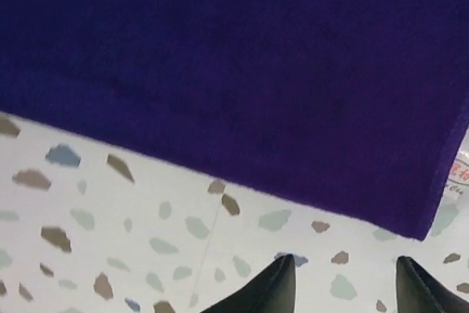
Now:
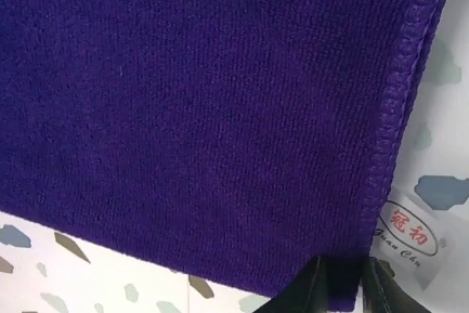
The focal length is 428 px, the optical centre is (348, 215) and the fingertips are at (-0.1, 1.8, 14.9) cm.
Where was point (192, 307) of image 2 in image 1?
[217, 223]
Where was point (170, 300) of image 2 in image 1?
[199, 216]
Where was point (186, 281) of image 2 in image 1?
[220, 199]
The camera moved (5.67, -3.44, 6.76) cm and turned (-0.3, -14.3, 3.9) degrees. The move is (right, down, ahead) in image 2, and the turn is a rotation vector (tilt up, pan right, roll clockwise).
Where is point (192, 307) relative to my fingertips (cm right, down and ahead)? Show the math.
Match in image 1: (217, 223)
Lens distortion: small
Corrected for the turn = (217, 223) rotated by (0.3, 14.3, -3.9) degrees = (328, 225)
Shift in x = 328 - 192 = 136 px
Pixels from centre = 328 - 348 = -20 px
Depth = (focal length * move right - pixels from centre * move ahead) / shift = (428 * 5.67 - (-20) * 6.76) / 136 = (2426.76 - (-135.2)) / 136 = 2561.96 / 136 = 18.8 cm
Right of the camera = (x - centre x) * depth / focal length = (192 - 348) * 18.8 / 428 = -6.9 cm
Down from the camera = (y - centre y) * depth / focal length = (307 - 215) * 18.8 / 428 = 4.0 cm
From the fingertips = (right, down, depth) - fingertips = (-6.9, 4.0, 18.8) - (-0.1, 1.8, 14.9) = (-6.8, 2.2, 3.9) cm
Between the fingers? no
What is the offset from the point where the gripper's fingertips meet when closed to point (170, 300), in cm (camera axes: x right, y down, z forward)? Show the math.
Match in image 1: (199, 216)
Lens distortion: small
Corrected for the turn = (199, 216) rotated by (0.3, 14.3, -3.9) degrees = (312, 220)
Shift in x = 312 - 170 = 142 px
Pixels from centre = 312 - 348 = -36 px
Depth = (focal length * move right - pixels from centre * move ahead) / shift = (428 * 5.67 - (-36) * 6.76) / 142 = (2426.76 - (-243.36)) / 142 = 2670.12 / 142 = 18.8 cm
Right of the camera = (x - centre x) * depth / focal length = (170 - 348) * 18.8 / 428 = -7.8 cm
Down from the camera = (y - centre y) * depth / focal length = (300 - 215) * 18.8 / 428 = 3.7 cm
From the fingertips = (right, down, depth) - fingertips = (-7.8, 3.7, 18.8) - (-0.1, 1.8, 14.9) = (-7.7, 1.9, 3.9) cm
Between the fingers? no
